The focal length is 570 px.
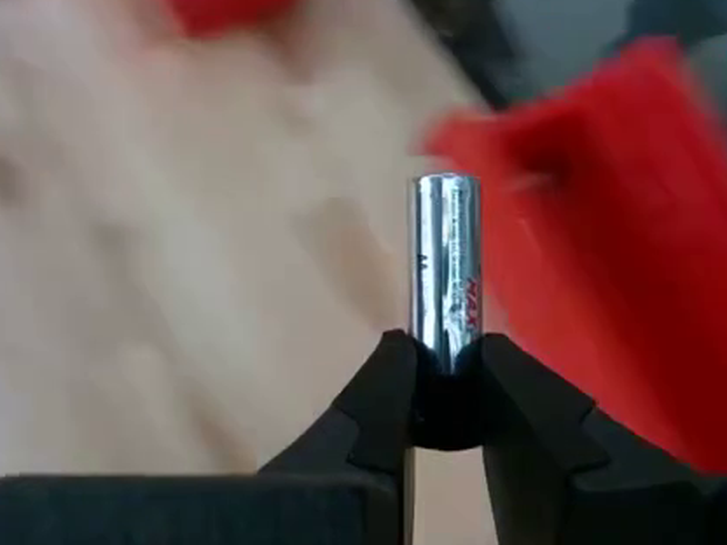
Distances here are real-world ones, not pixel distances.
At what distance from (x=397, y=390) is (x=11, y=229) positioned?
291 millimetres

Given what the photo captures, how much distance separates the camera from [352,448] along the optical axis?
2.50 inches

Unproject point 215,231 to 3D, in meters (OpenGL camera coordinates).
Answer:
(-0.080, 0.022, -0.313)

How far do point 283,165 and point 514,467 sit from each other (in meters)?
0.274

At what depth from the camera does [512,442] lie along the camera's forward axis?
78mm

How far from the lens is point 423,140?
34.3cm

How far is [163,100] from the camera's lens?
0.331 m

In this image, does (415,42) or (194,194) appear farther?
(415,42)

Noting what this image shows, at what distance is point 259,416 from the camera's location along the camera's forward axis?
0.289 meters

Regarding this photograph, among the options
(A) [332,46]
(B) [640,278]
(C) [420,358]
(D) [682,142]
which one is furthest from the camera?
(A) [332,46]

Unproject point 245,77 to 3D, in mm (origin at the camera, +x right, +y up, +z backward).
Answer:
(-70, 116, -341)

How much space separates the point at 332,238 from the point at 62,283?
14.0 centimetres

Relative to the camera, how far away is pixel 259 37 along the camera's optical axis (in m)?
0.349

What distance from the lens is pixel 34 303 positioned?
0.292 m

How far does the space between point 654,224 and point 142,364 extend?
268mm

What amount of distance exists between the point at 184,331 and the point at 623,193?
0.782 feet

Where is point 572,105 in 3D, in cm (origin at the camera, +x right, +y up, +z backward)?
(10.9, 8.7, -28.6)

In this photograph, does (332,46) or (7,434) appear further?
(332,46)

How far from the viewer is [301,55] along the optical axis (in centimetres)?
35.0

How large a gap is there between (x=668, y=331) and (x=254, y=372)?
0.711 ft

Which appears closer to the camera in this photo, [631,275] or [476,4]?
[631,275]

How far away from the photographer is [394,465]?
61 mm

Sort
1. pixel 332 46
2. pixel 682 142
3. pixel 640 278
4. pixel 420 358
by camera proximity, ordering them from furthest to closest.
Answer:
1. pixel 332 46
2. pixel 640 278
3. pixel 682 142
4. pixel 420 358
